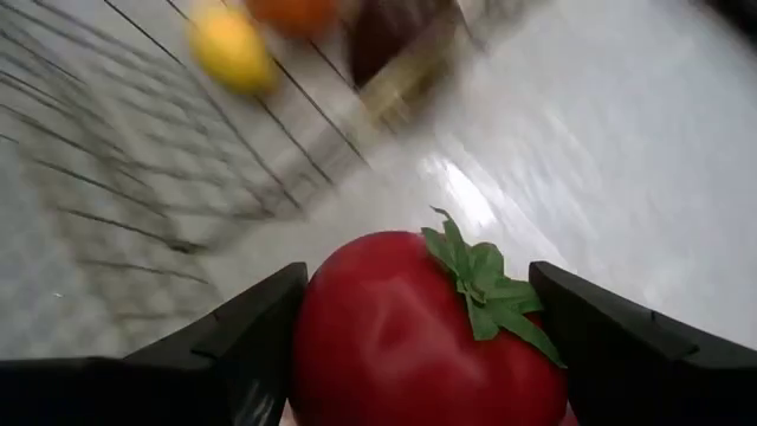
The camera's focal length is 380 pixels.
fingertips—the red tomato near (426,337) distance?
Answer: 33 mm in a straight line.
